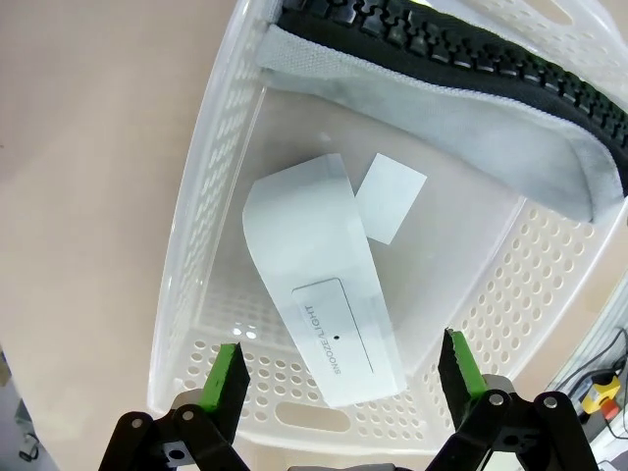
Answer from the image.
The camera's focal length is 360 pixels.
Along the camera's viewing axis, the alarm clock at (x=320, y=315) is 16.7 centimetres out.
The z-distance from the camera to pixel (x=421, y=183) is 20.8 centimetres.
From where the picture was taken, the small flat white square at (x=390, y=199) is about 21.2 centimetres away.
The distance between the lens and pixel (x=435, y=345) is 27.0 centimetres.
